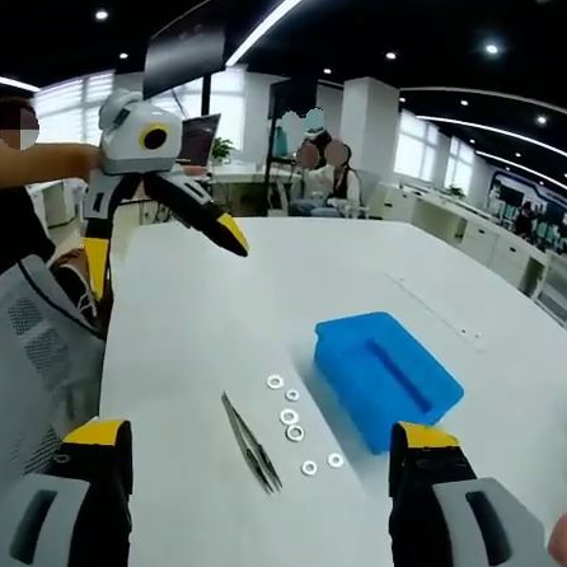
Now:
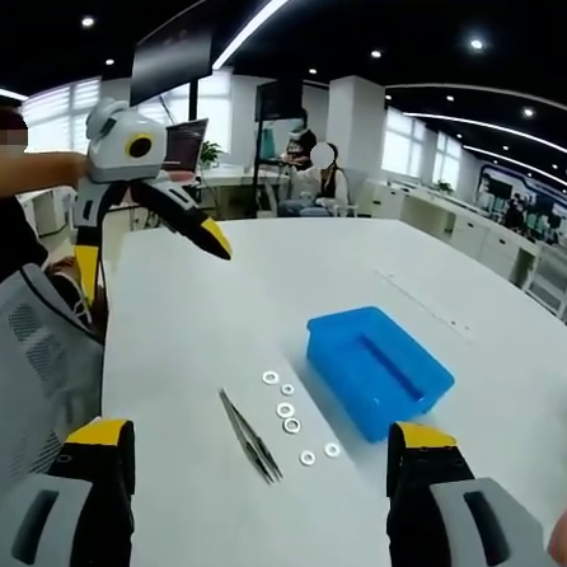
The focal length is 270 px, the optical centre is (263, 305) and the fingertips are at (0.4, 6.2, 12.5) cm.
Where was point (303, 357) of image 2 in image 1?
[309, 362]
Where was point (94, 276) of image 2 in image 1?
[104, 269]
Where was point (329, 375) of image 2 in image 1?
[336, 382]
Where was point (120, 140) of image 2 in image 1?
[134, 131]
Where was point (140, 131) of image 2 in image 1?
[155, 122]
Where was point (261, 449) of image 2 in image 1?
[261, 457]
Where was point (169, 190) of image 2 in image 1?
[184, 183]
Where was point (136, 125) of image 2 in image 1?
[151, 116]
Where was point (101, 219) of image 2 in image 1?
[112, 211]
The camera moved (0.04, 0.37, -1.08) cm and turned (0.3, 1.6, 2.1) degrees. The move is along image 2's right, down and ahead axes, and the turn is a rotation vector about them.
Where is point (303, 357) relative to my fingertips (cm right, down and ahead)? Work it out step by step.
In image 1: (309, 362)
Lens distortion: small
Corrected for the turn = (309, 362) rotated by (-0.3, -1.6, -2.1) degrees = (303, 362)
Parallax in y = 362 - 357 = 5 px, too small to triangulate
Depth by eye: about 35.2 cm
Right of the camera: about 5.2 cm
Down from the camera: about 7.0 cm
From the fingertips = (right, down, depth) - fingertips = (5.2, 7.0, 35.2) - (0.4, 6.2, 12.5) = (4.8, 0.8, 22.7) cm
Between the fingers? no
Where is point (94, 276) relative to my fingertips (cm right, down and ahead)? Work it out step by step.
In image 1: (104, 269)
Lens distortion: too large to triangulate
Depth by eye: about 18.0 cm
Right of the camera: about -13.2 cm
Down from the camera: about -2.2 cm
From the fingertips = (right, down, depth) - fingertips = (-13.2, -2.2, 18.0) - (0.4, 6.2, 12.5) = (-13.6, -8.4, 5.5) cm
Between the fingers? no
